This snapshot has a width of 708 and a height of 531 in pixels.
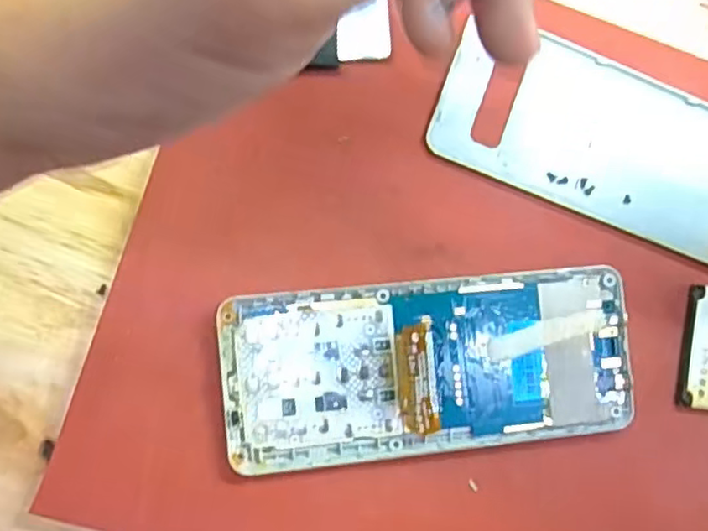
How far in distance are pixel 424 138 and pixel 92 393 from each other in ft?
0.400

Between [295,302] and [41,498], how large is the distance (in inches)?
3.48

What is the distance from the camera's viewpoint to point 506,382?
19.0 cm

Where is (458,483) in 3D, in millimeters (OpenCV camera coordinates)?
(32, 67, 193)

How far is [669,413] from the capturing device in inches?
7.74

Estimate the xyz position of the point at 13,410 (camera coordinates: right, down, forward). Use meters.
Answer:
(-0.096, 0.042, 0.194)

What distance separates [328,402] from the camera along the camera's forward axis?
7.37 inches

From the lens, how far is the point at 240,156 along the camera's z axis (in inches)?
7.76

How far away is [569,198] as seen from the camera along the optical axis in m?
0.202

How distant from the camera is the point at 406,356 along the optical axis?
184mm

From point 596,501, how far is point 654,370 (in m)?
0.046

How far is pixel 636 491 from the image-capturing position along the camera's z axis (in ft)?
0.648

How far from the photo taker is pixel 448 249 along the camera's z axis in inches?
7.80

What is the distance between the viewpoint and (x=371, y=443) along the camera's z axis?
0.188m

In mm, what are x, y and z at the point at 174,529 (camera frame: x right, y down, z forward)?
(-51, 76, 188)

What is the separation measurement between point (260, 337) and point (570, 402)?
0.095 metres

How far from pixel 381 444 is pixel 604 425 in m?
0.069

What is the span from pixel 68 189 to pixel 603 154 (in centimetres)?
16.3
